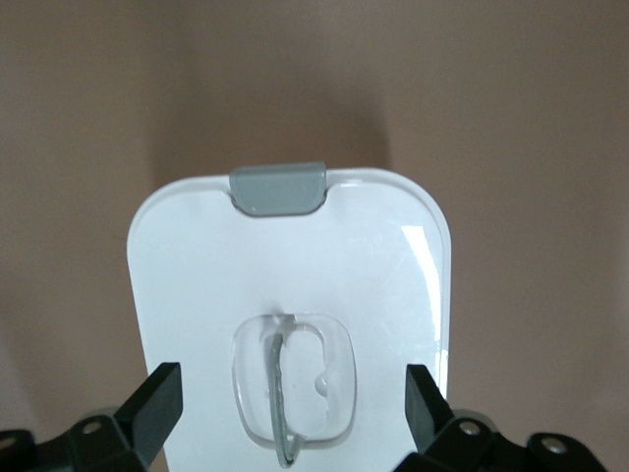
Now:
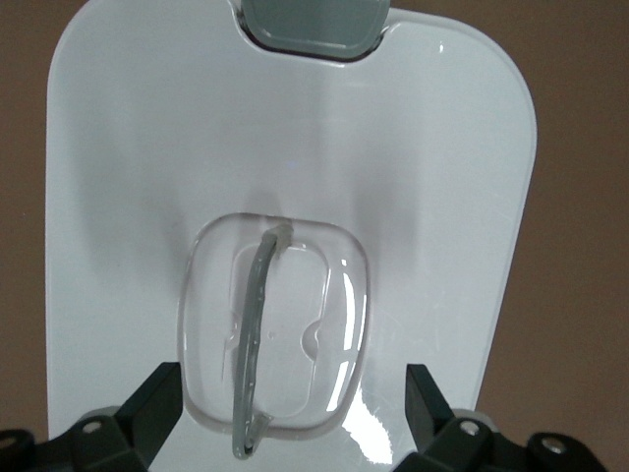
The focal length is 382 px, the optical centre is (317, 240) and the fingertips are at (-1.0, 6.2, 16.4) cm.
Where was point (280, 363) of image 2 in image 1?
[303, 402]
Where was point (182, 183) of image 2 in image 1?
[219, 304]
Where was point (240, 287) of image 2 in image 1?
[267, 357]
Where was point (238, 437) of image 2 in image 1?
[279, 450]
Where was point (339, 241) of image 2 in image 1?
[326, 322]
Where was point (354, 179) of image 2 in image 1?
[328, 283]
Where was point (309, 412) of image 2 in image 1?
[329, 429]
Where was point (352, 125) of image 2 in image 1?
[319, 251]
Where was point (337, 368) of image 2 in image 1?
[342, 399]
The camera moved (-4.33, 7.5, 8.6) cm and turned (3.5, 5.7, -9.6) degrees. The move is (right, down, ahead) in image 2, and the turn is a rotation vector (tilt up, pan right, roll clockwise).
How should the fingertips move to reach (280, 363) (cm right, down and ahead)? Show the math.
Same point in image 1: (303, 402)
Lens distortion: small
With the camera's turn undone = (303, 402) rotated by (-3.5, -5.7, 9.6) degrees = (234, 424)
Disparity in y = 424 - 363 = 61 px
Pixels from centre = 424 - 240 = 184 px
Depth = (focal length * move down - pixels from centre * move ahead) / disparity = (382 * 7.5 - 184 * 8.6) / 61 = (2865 - 1582.4) / 61 = 1282.6 / 61 = 21.0 cm
Right of the camera = (x - centre x) * depth / focal length = (280 - 317) * 21.0 / 382 = -2.0 cm
Down from the camera = (y - centre y) * depth / focal length = (363 - 240) * 21.0 / 382 = 6.8 cm
Offset = (right, down, depth) - fingertips = (-2.0, 6.8, 21.0) - (-1.0, 6.2, 16.4) = (-1.0, 0.6, 4.6) cm
Between the fingers? no
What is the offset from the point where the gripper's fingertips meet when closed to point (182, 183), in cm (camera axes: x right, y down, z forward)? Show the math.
Same point in image 1: (219, 304)
Lens distortion: small
With the camera's turn undone = (219, 304) rotated by (-3.5, -5.7, 9.6) degrees = (164, 309)
Disparity in y = 309 - 183 = 126 px
Pixels from centre = 309 - 240 = 69 px
Depth = (focal length * move down - pixels from centre * move ahead) / disparity = (382 * 7.5 - 69 * 8.6) / 126 = (2865 - 593.4) / 126 = 2271.6 / 126 = 18.0 cm
Right of the camera = (x - centre x) * depth / focal length = (182 - 317) * 18.0 / 382 = -6.4 cm
Down from the camera = (y - centre y) * depth / focal length = (183 - 240) * 18.0 / 382 = -2.7 cm
Offset = (right, down, depth) - fingertips = (-6.4, -2.7, 18.0) - (-1.0, 6.2, 16.4) = (-5.4, -8.9, 1.6) cm
Between the fingers? no
